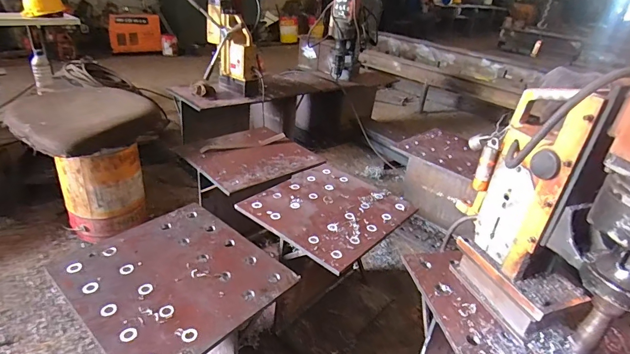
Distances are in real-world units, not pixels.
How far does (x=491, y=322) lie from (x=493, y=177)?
11.87 inches

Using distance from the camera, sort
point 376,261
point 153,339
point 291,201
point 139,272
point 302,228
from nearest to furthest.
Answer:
1. point 153,339
2. point 139,272
3. point 302,228
4. point 291,201
5. point 376,261

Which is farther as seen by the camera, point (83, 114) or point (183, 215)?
point (83, 114)

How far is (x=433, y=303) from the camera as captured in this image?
0.822m

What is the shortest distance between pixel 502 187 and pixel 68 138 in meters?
1.186

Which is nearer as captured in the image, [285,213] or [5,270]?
[285,213]

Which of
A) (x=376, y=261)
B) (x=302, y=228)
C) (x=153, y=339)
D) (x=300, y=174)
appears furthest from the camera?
(x=376, y=261)

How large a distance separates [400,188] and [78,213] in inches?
58.42

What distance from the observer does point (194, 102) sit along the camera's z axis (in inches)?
73.23

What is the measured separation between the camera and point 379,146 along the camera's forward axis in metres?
2.428

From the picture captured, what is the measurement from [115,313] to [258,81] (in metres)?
1.531

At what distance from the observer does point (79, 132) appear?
45.41 inches

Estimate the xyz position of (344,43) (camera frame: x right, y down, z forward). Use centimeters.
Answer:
(19.3, -88.1, 248.0)

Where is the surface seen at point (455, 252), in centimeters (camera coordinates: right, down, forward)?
(36.4, 19.7, 98.0)

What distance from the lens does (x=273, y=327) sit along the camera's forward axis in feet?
3.763

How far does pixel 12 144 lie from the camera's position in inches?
59.38

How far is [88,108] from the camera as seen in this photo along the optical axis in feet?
4.171

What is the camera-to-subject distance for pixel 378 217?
1091mm

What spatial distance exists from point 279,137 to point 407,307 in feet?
2.645

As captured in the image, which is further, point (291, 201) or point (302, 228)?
point (291, 201)

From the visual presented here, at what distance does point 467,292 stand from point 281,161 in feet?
2.525

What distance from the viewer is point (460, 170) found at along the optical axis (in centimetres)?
147.1

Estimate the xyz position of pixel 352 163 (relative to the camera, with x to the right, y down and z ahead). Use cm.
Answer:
(23.4, -8.2, 235.1)
